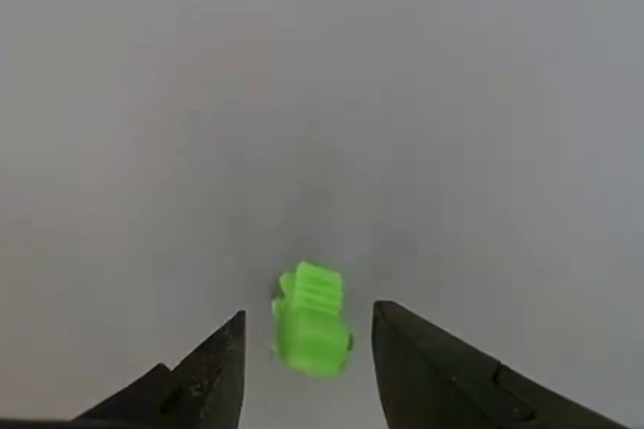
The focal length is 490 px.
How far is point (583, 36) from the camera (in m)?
0.120
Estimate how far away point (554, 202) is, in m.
0.128
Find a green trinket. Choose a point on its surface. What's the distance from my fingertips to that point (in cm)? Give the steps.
Where the fingertips would meet: pixel (297, 327), depth: about 11.0 cm
Green trinket: pixel (310, 318), depth: about 10.9 cm
Ahead = object depth - fingertip depth = 10.9 - 11.0 = -0.1 cm
Right of the fingertips: about 0.3 cm
Down from the fingertips: about -0.2 cm
Distance = sqrt(ahead^2 + right^2 + down^2) = sqrt((-0.1)^2 + 0.3^2 + (-0.2)^2) = 0.4 cm
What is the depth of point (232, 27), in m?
0.115
